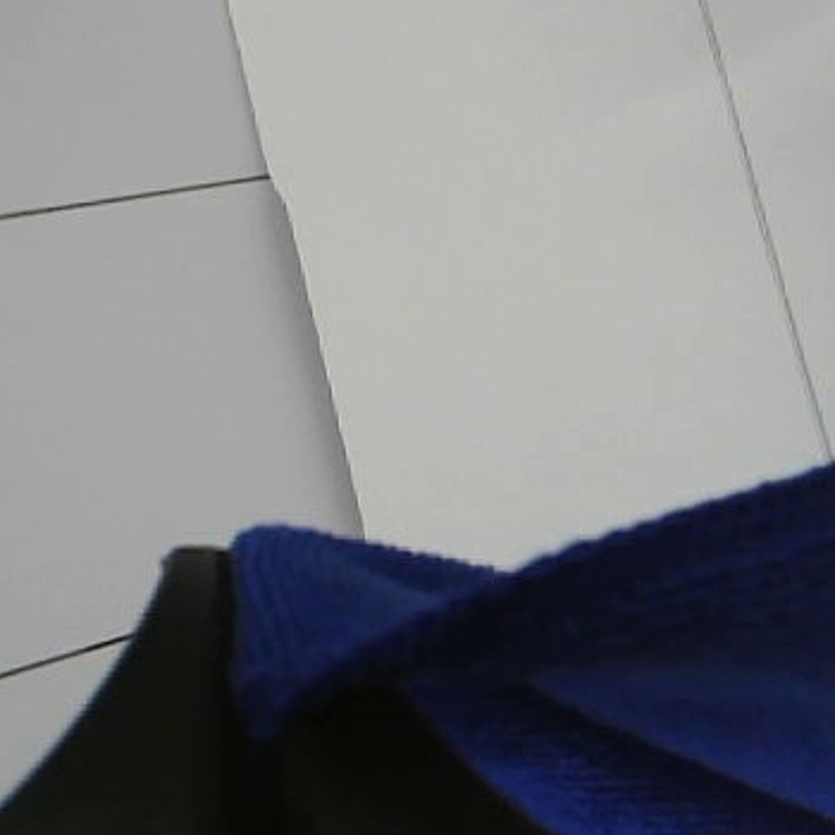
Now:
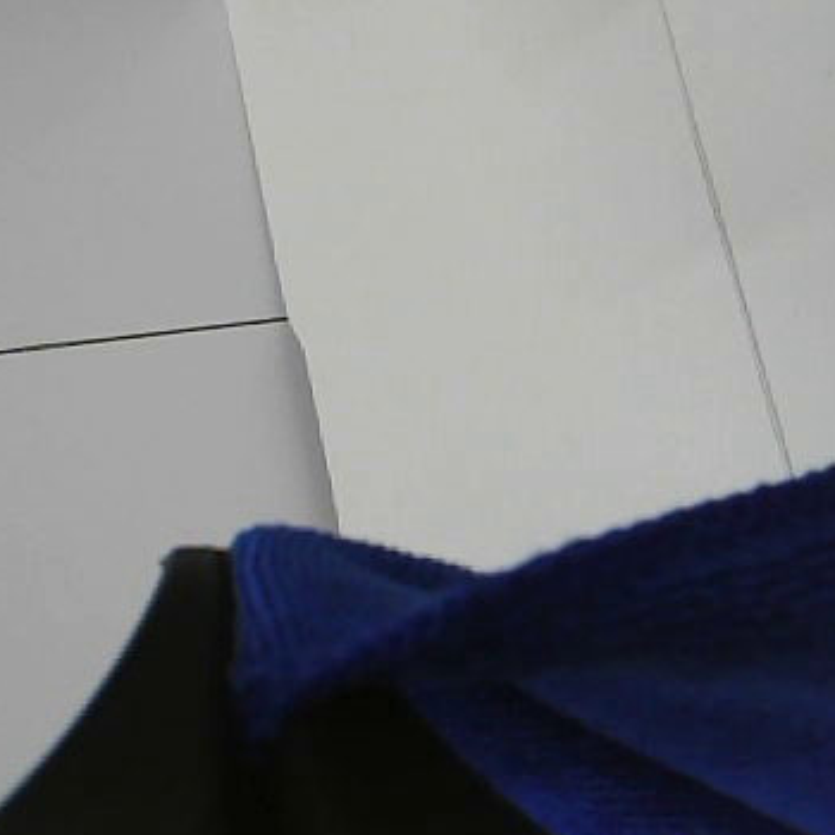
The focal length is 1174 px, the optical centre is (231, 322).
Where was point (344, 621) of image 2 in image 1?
on the gripper
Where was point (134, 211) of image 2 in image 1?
[106, 71]
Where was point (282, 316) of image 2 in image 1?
[264, 174]
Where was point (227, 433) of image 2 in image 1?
[211, 297]
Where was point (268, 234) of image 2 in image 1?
[246, 92]
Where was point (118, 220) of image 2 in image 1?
[89, 81]
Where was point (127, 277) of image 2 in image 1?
[102, 141]
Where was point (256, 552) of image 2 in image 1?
on the gripper
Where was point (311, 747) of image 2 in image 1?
on the gripper
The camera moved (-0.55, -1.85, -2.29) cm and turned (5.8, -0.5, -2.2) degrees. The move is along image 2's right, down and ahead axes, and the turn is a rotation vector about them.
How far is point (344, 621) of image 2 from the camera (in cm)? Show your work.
Match in image 1: it moves with the camera, so can't triangulate
Depth by eye ≈ 9.6 cm
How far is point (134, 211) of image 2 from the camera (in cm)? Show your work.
Match in image 1: (106, 71)
Lens distortion: small
Without the rotation = (106, 71) rotated by (-5.8, 0.5, 2.2) degrees = (126, 189)
Disparity in y = 189 − 211 = -22 px
Pixels from centre = 189 − 322 = -133 px
Depth = (focal length × move down − pixels from centre × move ahead) / disparity = (1174 × (-1.85) − (-133) × (-2.29)) / (-22) = (-2171.9 − 304.57) / (-22) = -2476.47 / (-22) = 112.6 cm
